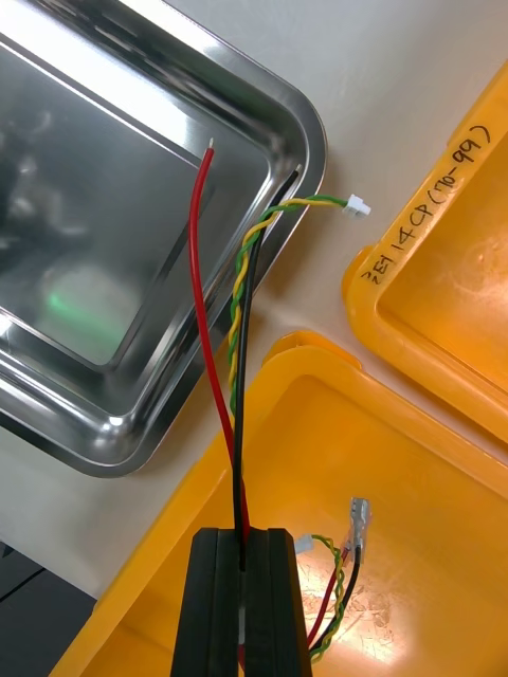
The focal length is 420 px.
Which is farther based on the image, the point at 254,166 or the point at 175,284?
the point at 175,284

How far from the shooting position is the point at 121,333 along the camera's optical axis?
0.902 ft

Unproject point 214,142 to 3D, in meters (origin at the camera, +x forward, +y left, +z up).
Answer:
(0.242, 0.018, 0.114)

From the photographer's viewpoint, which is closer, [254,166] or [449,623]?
[254,166]

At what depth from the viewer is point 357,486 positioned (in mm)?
285

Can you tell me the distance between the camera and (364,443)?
278 millimetres

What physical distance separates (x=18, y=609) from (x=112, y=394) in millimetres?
638

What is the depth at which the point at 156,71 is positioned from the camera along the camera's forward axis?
0.766ft

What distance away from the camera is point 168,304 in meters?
0.27

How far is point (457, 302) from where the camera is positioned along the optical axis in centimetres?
25.2

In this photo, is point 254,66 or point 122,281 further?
point 122,281

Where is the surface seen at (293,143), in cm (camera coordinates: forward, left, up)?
(22.2, -2.6, 10.4)

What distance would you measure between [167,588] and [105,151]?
31.4 centimetres

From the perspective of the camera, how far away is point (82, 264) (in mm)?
266

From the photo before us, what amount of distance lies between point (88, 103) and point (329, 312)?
19.1cm

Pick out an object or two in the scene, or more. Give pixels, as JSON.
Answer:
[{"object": "cable", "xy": [235, 317]}, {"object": "small white plug", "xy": [359, 207]}]

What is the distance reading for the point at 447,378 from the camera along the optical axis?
0.20m

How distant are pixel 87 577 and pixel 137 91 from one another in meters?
0.35
